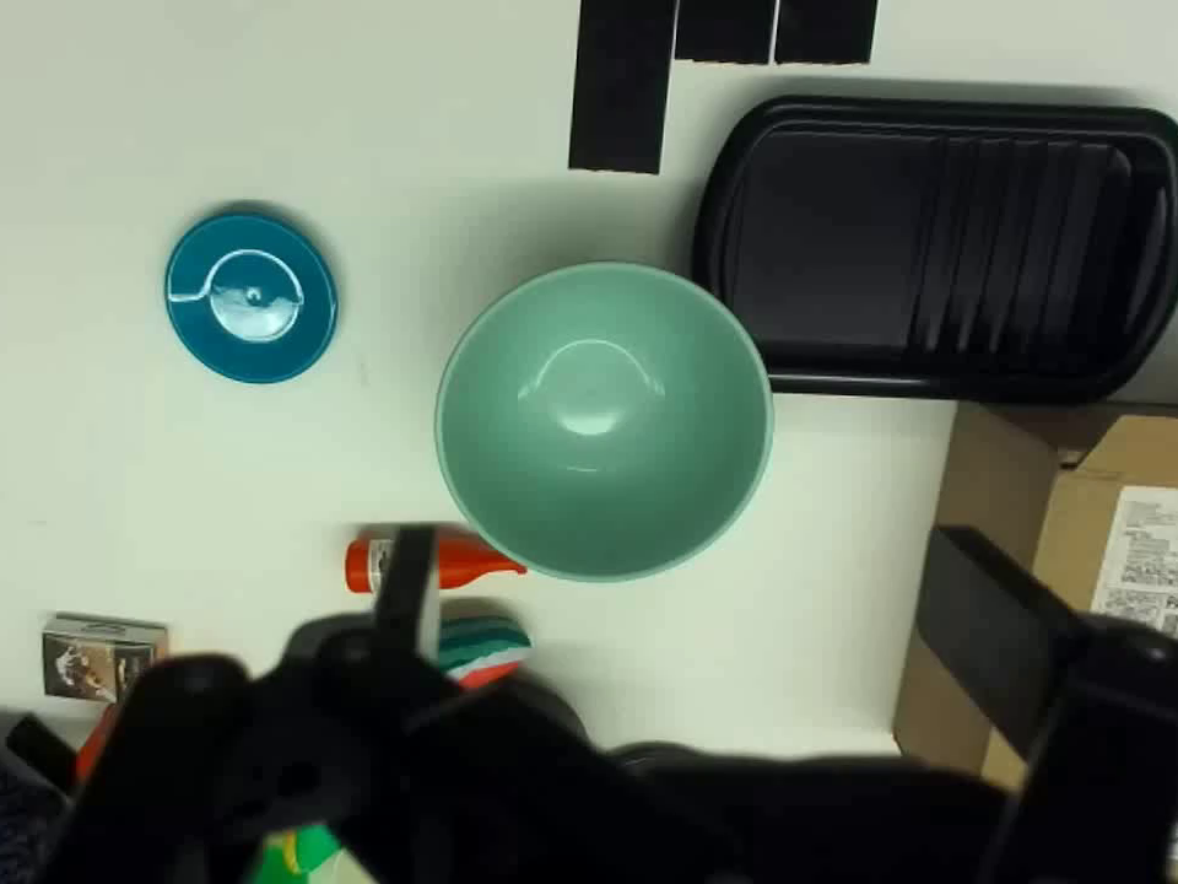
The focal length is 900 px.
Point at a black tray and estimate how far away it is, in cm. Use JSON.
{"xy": [941, 247], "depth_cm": 48.8}
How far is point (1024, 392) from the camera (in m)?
0.499
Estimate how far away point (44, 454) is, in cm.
55.6
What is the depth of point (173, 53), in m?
0.476
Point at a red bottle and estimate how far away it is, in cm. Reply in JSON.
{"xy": [460, 561], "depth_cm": 54.2}
